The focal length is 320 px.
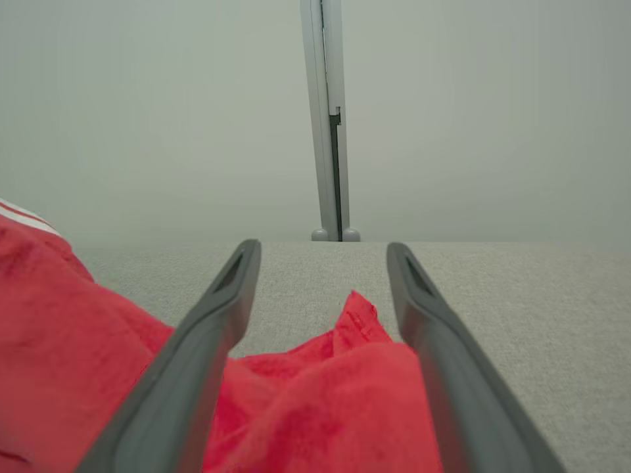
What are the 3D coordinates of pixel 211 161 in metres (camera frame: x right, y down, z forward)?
(-0.224, -0.163, 0.699)

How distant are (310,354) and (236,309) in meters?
0.170

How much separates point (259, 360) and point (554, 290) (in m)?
0.276

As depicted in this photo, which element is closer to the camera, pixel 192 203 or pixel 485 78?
pixel 485 78

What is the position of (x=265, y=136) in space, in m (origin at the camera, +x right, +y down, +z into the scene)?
(-0.100, -0.203, 0.653)

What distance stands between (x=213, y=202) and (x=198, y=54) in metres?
0.301

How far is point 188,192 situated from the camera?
0.743m

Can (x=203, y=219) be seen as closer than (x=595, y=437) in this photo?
No

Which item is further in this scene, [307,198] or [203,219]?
[203,219]

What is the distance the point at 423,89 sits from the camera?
1.836 ft

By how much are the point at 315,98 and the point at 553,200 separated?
1.656 feet

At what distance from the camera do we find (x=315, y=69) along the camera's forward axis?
584mm

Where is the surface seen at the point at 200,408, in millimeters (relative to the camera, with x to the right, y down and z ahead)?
(-23, 35, 65)

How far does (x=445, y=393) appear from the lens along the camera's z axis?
2.54 inches

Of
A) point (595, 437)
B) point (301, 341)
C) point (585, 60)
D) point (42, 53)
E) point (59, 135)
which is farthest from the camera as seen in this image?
point (59, 135)

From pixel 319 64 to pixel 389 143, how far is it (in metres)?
0.194

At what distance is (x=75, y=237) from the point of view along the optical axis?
0.867 meters

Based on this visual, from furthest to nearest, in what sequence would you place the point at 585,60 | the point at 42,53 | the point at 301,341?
the point at 42,53, the point at 585,60, the point at 301,341

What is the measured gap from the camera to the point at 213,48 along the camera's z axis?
1.953 feet

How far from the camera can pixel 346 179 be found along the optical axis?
664 mm

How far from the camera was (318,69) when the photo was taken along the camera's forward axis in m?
0.583

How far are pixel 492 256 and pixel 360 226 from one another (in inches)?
14.49

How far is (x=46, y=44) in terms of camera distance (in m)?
0.646
